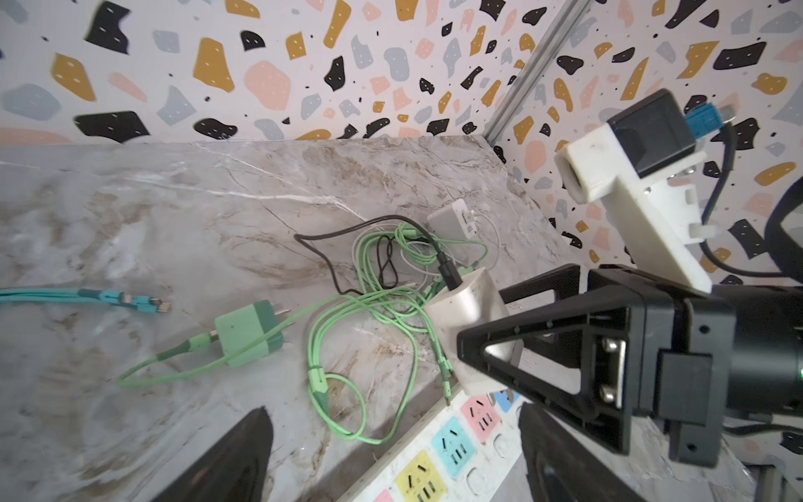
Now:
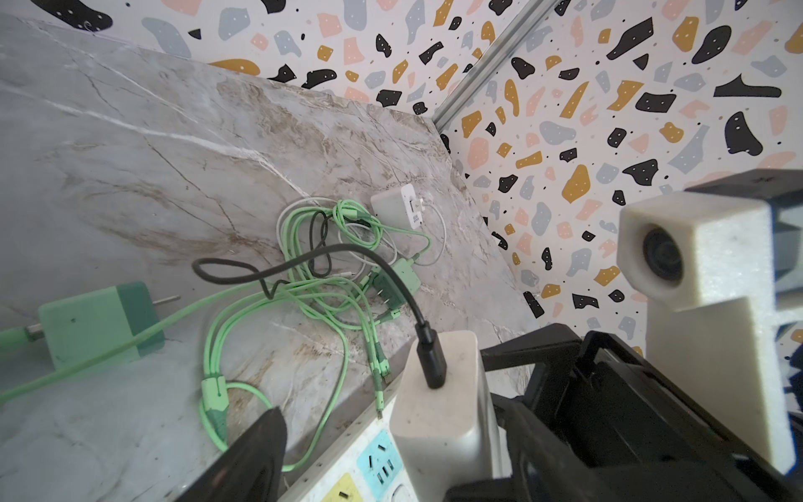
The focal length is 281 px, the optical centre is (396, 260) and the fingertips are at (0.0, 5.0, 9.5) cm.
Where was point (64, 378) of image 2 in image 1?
[229, 362]
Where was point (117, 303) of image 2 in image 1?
[254, 314]
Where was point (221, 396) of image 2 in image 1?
[322, 382]
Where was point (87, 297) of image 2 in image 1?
[238, 311]
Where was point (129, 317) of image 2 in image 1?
[261, 323]
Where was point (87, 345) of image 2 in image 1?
[240, 342]
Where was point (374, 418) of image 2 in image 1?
[444, 406]
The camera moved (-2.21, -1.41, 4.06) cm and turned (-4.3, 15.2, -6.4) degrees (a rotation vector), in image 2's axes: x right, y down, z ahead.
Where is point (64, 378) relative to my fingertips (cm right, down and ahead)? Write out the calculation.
In image 1: (229, 362)
Lens distortion: small
With the camera's turn undone = (229, 362) rotated by (4.3, -15.2, 6.4) degrees = (100, 332)
Disparity in y = 332 - 378 = -46 px
Pixels from centre = 332 - 260 = 72 px
Depth = (focal length * move down - pixels from centre * move ahead) / disparity = (281 * (-1.41) - 72 * 4.06) / (-46) = (-396.21 - 292.32) / (-46) = -688.53 / (-46) = 15.0 cm
Right of the camera: about -17.8 cm
Down from the camera: about 5.9 cm
From the fingertips = (right, down, depth) - fingertips = (-17.8, 5.9, 15.0) - (0.0, 5.0, 9.5) = (-17.8, 0.9, 5.5) cm
Would closing now pinch that exact spot? no
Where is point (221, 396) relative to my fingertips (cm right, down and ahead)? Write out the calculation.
In image 1: (322, 382)
Lens distortion: small
With the camera's turn undone = (322, 382) rotated by (4.3, -15.2, 6.4) degrees = (224, 356)
Disparity in y = 356 - 396 = -40 px
Pixels from centre = 356 - 260 = 96 px
Depth = (focal length * move down - pixels from centre * move ahead) / disparity = (281 * (-1.41) - 96 * 4.06) / (-40) = (-396.21 - 389.76) / (-40) = -785.97 / (-40) = 19.6 cm
Right of the camera: about -12.2 cm
Down from the camera: about 8.9 cm
From the fingertips = (right, down, depth) - fingertips = (-12.2, 8.9, 19.6) - (0.0, 5.0, 9.5) = (-12.2, 3.9, 10.1) cm
Would closing now pinch that exact spot? no
